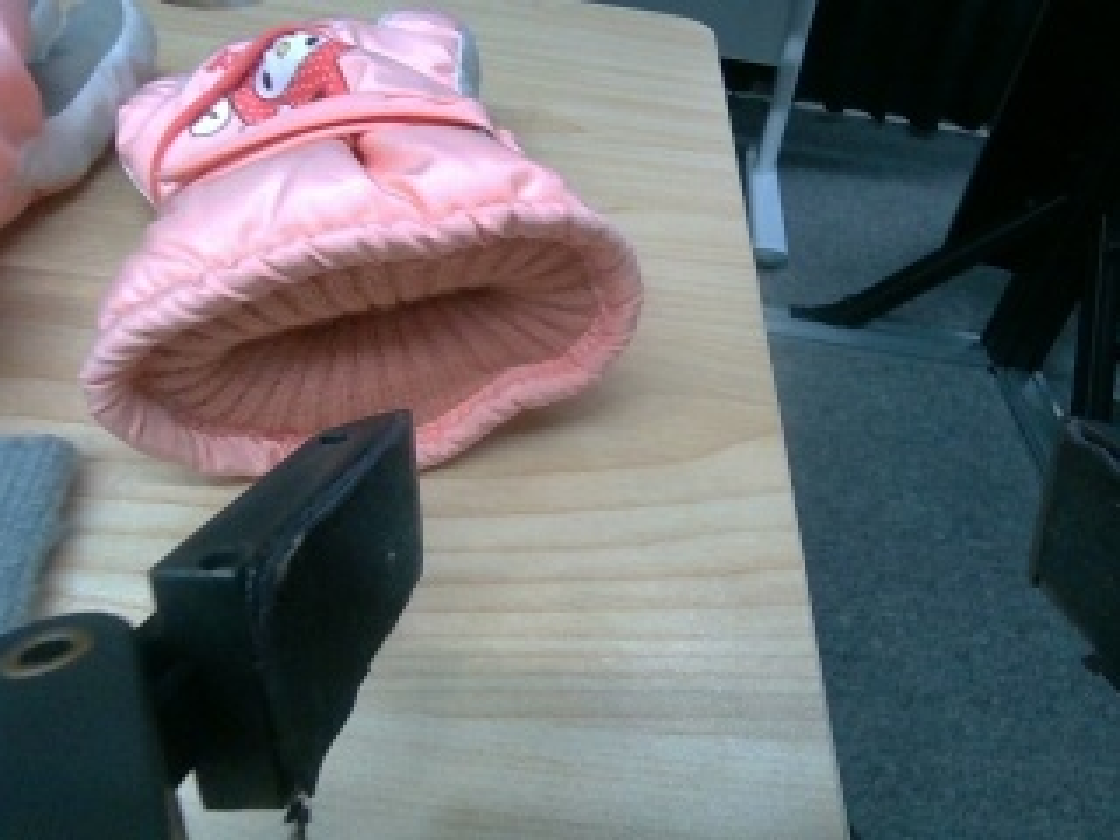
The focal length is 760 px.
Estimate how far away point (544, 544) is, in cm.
15.2
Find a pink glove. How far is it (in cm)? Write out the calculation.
Position in the image: (376, 271)
Endpoints: (138, 254), (606, 226)
Size in the image = √((606 - 138)² + (254 - 226)²) = 469 px
Real size ≈ 7.8 cm
Distance = focal length × real size / size in the image = 760 × 7.8 / 469 = 12.6 cm
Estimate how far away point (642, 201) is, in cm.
26.6
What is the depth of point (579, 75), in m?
0.350
